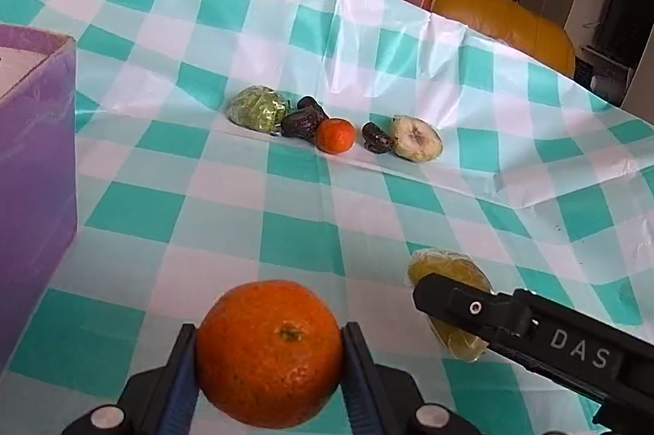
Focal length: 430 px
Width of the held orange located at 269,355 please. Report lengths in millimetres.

Maybe 38 mm.

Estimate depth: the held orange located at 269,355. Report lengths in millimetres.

Maybe 101 mm.

